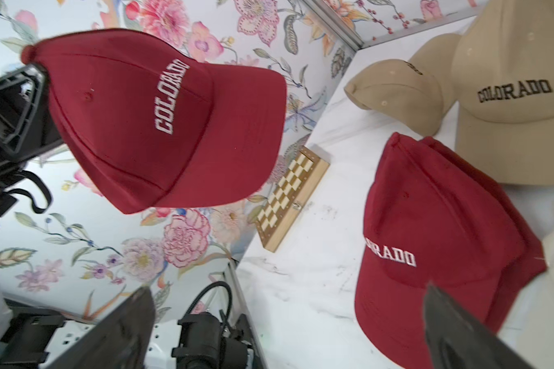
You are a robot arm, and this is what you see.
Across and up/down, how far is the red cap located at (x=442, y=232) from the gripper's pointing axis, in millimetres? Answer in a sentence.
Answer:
To center the red cap located at (x=442, y=232) on the tool axis, the gripper moves 150 mm to the right and 100 mm down.
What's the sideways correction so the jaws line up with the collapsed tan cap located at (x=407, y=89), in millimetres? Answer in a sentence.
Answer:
Measured sideways from the fingers, the position of the collapsed tan cap located at (x=407, y=89) is 186 mm to the right.
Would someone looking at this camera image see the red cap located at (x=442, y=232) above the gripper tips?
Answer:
Yes.
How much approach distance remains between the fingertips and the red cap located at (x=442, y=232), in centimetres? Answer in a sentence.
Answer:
In the gripper's forward direction, the gap from the tips to the red cap located at (x=442, y=232) measures 14.4 cm.
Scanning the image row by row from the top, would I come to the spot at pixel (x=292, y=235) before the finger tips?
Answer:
Yes.
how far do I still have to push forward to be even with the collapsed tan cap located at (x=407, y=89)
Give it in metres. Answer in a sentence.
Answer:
In the gripper's forward direction, the gap from the tips to the collapsed tan cap located at (x=407, y=89) measures 0.366 m.
